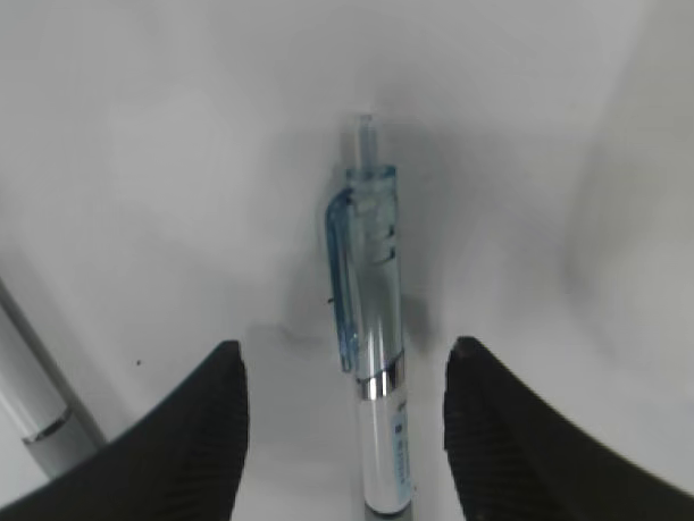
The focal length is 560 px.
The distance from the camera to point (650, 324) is 13 centimetres.
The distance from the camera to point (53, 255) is 13 centimetres.
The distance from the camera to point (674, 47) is 11 centimetres.
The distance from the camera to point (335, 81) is 11 centimetres.
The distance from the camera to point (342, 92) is 11 centimetres.
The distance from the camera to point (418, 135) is 12 centimetres.
